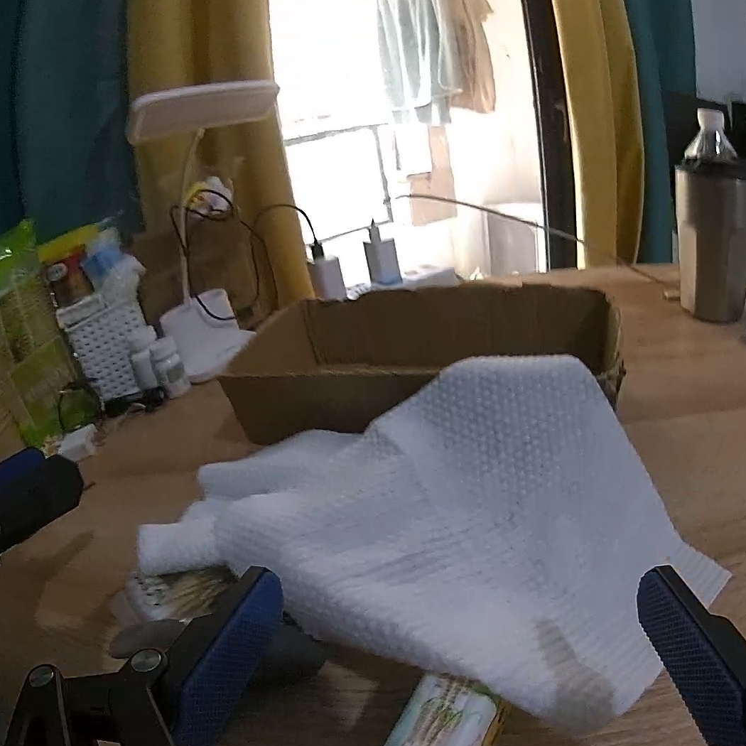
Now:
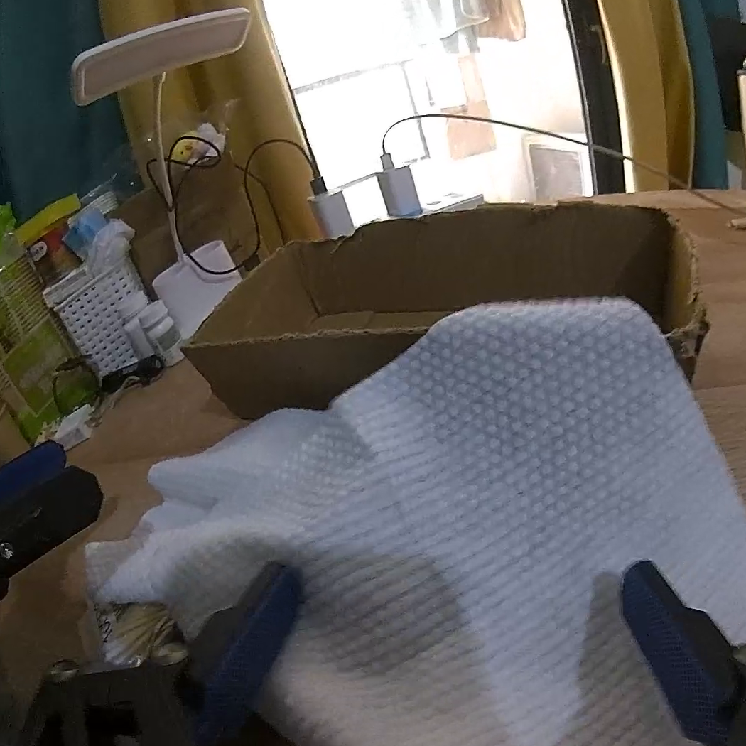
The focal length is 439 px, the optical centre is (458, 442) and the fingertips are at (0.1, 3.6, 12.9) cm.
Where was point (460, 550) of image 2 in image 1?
[462, 514]
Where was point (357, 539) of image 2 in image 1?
[391, 504]
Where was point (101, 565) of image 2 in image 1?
[157, 539]
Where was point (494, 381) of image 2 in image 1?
[484, 408]
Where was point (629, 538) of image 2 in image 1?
[577, 512]
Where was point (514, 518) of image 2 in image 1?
[499, 495]
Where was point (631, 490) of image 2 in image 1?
[577, 479]
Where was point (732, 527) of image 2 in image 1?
[650, 510]
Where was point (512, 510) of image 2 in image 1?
[497, 490]
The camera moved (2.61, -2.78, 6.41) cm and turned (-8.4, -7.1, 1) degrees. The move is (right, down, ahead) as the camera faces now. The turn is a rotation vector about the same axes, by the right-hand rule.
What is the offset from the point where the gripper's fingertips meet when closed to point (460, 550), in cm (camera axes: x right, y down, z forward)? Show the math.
Same point in image 1: (462, 514)
Lens distortion: small
Corrected for the turn = (462, 514) rotated by (8.4, 7.1, -1) degrees = (517, 449)
Parallax in y = 449 − 550 = -101 px
Pixels from centre = 449 − 442 = 7 px
Depth = (focal length × move down − pixels from centre × move ahead) ÷ parallax = (439 × (-2.78) − 7 × 6.41) ÷ (-101) = (-1220.42 − 44.87) ÷ (-101) = -1265.29 ÷ (-101) = 12.5 cm
Right of the camera = (x − centre x) × depth ÷ focal length = (460 − 458) × 12.5 ÷ 439 = 0.1 cm
Down from the camera = (y − centre y) × depth ÷ focal length = (550 − 442) × 12.5 ÷ 439 = 3.1 cm
Offset = (right, down, depth) − fingertips = (0.1, 3.1, 12.5) − (0.1, 3.6, 12.9) = (0.0, -0.5, -0.4) cm
Between the fingers? yes
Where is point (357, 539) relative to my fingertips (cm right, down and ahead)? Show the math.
Same point in image 1: (391, 504)
Lens distortion: small
Corrected for the turn = (391, 504) rotated by (8.4, 7.1, -1) degrees = (447, 439)
Parallax in y = 439 − 539 = -100 px
Pixels from centre = 439 − 442 = -3 px
Depth = (focal length × move down − pixels from centre × move ahead) ÷ parallax = (439 × (-2.78) − (-3) × 6.41) ÷ (-100) = (-1220.42 − (-19.23)) ÷ (-100) = -1201.19 ÷ (-100) = 12.0 cm
Right of the camera ≈ -2.9 cm
Down from the camera ≈ 2.8 cm
Offset = (right, down, depth) − fingertips = (-2.9, 2.8, 12.0) − (0.1, 3.6, 12.9) = (-3.0, -0.8, -0.9) cm
Between the fingers? maybe
